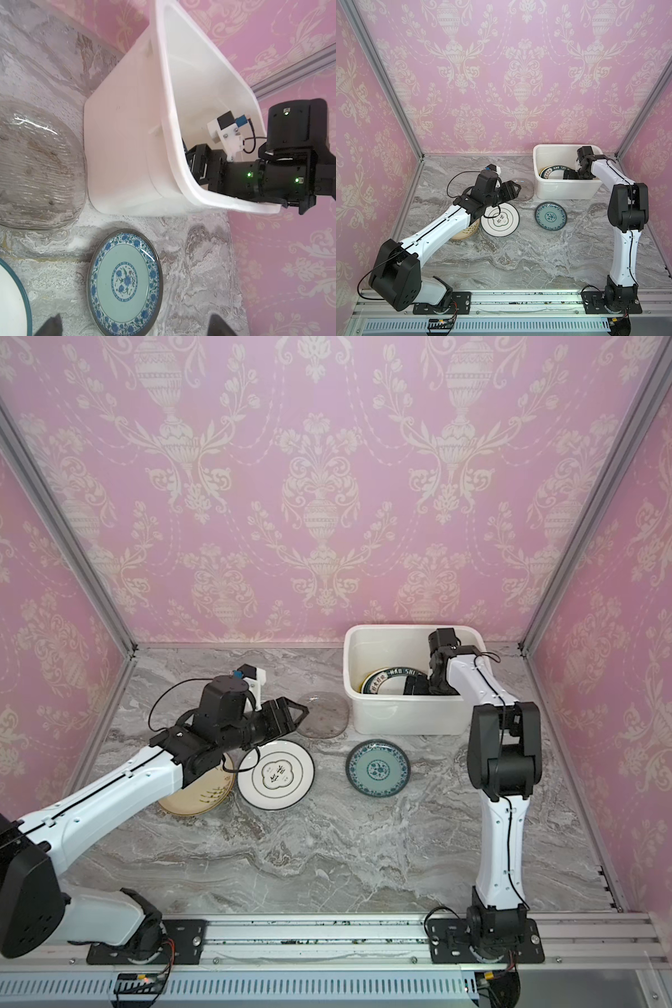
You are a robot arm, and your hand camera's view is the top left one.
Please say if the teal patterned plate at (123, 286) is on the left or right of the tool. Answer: Left, I think.
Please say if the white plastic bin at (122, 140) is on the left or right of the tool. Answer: Left, I think.
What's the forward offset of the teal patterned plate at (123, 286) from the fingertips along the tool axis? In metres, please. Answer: The teal patterned plate at (123, 286) is 0.194 metres ahead.
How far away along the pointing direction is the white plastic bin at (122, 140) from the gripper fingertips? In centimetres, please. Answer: 21.8 centimetres in the pointing direction.
